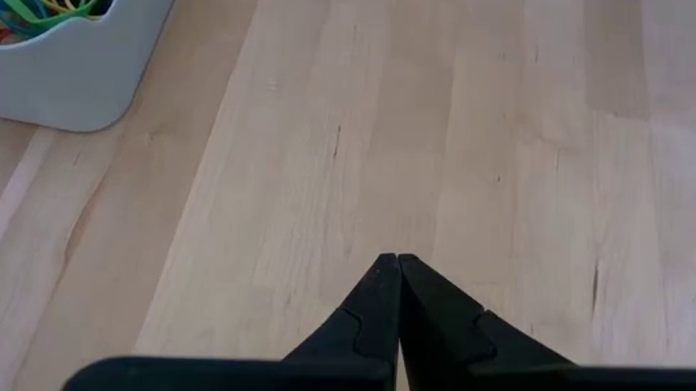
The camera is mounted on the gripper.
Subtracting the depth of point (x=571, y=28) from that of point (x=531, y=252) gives -7 centimeters.
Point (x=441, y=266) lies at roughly 24 centimeters from the camera.
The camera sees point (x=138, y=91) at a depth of 25 centimeters.
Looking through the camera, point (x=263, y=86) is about 26 centimeters away.
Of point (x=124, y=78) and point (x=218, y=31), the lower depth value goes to point (x=124, y=78).
